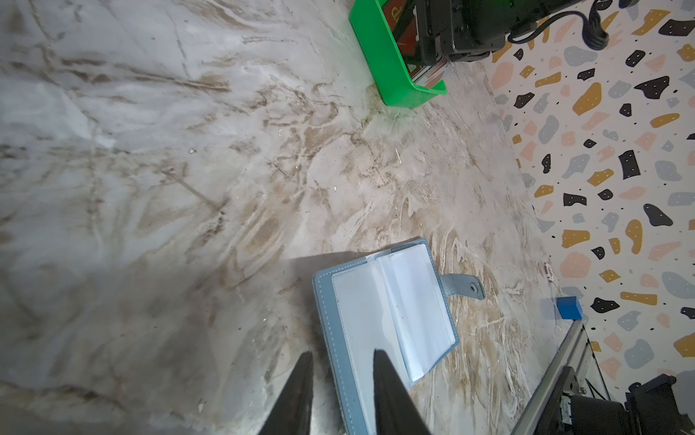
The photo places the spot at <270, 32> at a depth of 20.6 cm.
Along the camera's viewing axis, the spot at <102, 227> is 11.0 cm out.
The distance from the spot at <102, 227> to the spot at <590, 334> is 85.0 cm.
